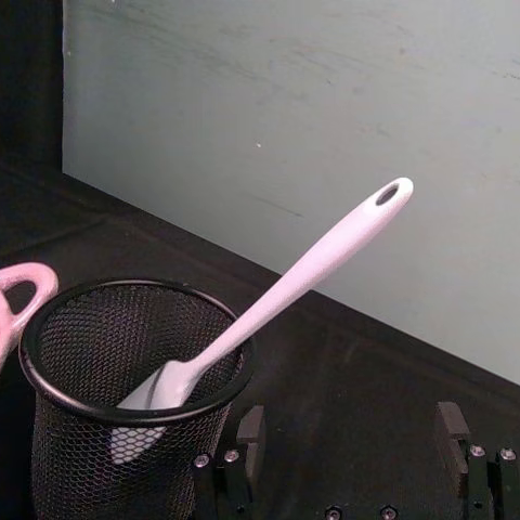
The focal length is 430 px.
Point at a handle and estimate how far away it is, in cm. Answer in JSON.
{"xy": [373, 213], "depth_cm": 16.4}
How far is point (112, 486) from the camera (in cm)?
16.1
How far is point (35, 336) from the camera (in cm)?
16.2
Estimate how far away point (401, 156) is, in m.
0.669
